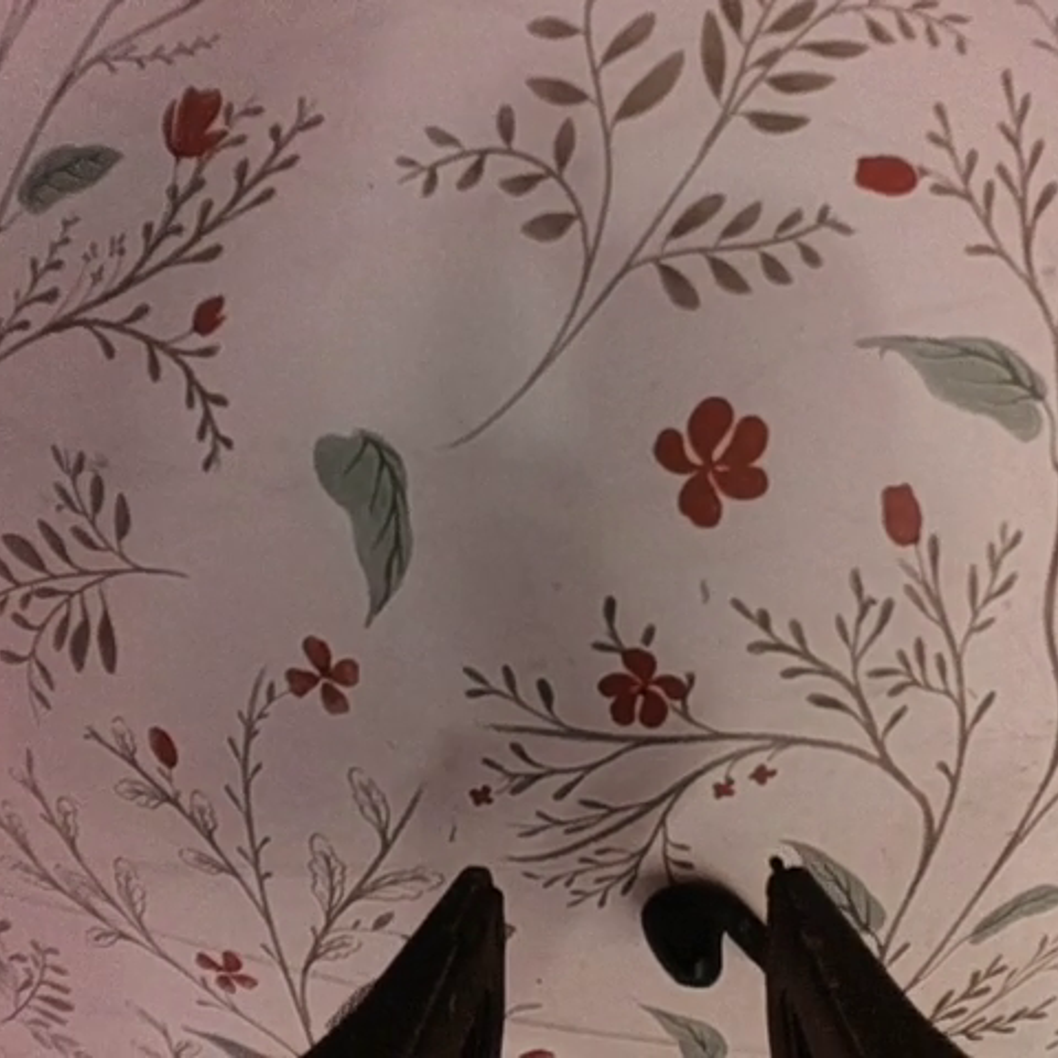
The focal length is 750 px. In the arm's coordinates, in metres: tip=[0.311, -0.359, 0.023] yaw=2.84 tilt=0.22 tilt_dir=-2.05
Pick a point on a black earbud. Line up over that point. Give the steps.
Black earbud: at (686, 915)
Spot straight below the gripper: (630, 808)
Error right in the image ≈ 0.010 m
Error up in the image ≈ -0.024 m
Image right, in the arm's axes = (cos(yaw), sin(yaw)) = (cos(2.84), sin(2.84)) = (-0.955, 0.297)
Image up, in the arm's axes = (-sin(yaw), cos(yaw)) = (-0.297, -0.955)
Move = error right × image right + error up × image up = 0.010 × (-0.955, 0.297) + (-0.024) × (-0.297, -0.955) = (-0.002, 0.026) m
Target = tip + move = (0.311, -0.359) + (-0.002, 0.026) = (0.309, -0.333) m
Distance to move = √((-0.002)² + 0.026²) = 0.026 m
Lined up before moving (within 0.02 m)? 0.026 ≥ 0.02, so no
